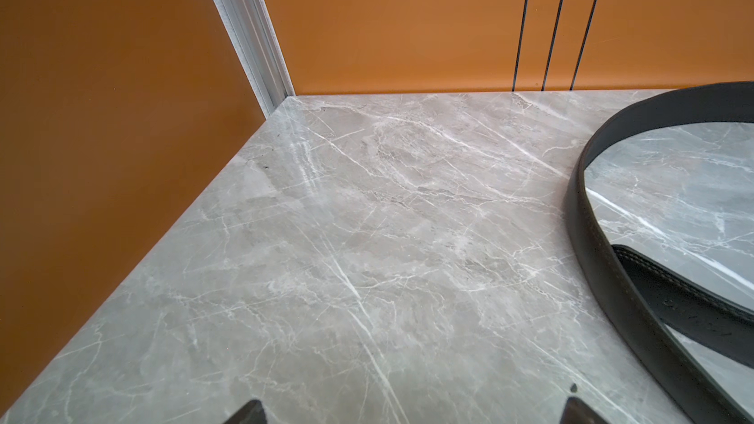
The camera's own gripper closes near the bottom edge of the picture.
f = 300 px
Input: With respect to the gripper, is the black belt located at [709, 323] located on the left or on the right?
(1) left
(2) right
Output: (2) right
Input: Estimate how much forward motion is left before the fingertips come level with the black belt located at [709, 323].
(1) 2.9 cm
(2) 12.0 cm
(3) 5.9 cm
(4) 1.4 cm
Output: (3) 5.9 cm
